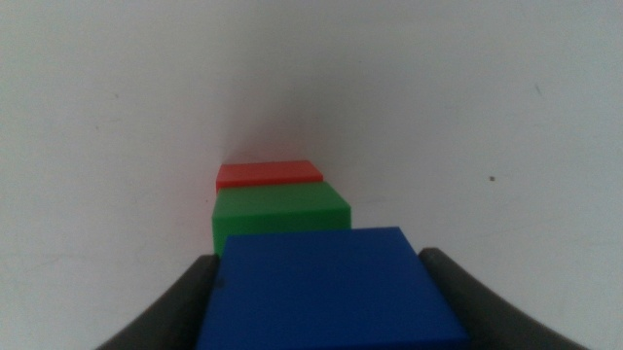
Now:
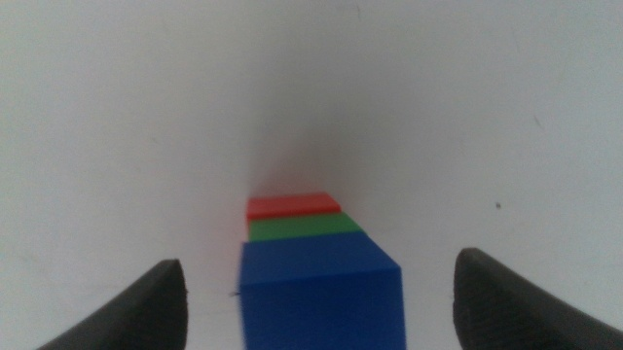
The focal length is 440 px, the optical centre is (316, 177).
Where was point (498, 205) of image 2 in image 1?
[492, 178]
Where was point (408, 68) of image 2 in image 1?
[403, 24]
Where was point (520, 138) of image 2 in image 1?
[519, 107]
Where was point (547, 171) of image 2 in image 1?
[545, 143]
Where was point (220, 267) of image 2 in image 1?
[190, 238]
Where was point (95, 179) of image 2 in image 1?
[48, 137]
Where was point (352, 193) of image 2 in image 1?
[337, 162]
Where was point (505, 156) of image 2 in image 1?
[503, 125]
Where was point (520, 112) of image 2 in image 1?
[521, 78]
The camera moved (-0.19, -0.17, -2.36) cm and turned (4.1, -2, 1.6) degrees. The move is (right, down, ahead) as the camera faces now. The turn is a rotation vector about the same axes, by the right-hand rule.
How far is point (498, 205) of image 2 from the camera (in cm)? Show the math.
Same point in image 1: (492, 178)
Lens distortion: small
Without the rotation = (492, 178) rotated by (-4.1, 2, -1.6) degrees = (511, 205)
Parallax in x = 511 - 498 = 13 px
Pixels from centre = 511 - 316 = 195 px
Depth = (focal length * move right - pixels from centre * move ahead) / parallax = (440 * (-0.19) - 195 * (-2.36)) / 13 = (-83.6 - (-460.2)) / 13 = 376.6 / 13 = 29.0 cm
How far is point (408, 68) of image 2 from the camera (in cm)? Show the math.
Same point in image 1: (403, 24)
Lens distortion: small
Without the rotation = (403, 24) rotated by (-4.1, 2, -1.6) degrees = (413, 55)
Parallax in y = 55 - 68 = -13 px
Pixels from centre = 55 - 177 = -122 px
Depth = (focal length * move down - pixels from centre * move ahead) / parallax = (440 * (-0.17) - (-122) * (-2.36)) / (-13) = (-74.8 - 287.92) / (-13) = -362.72 / (-13) = 27.9 cm
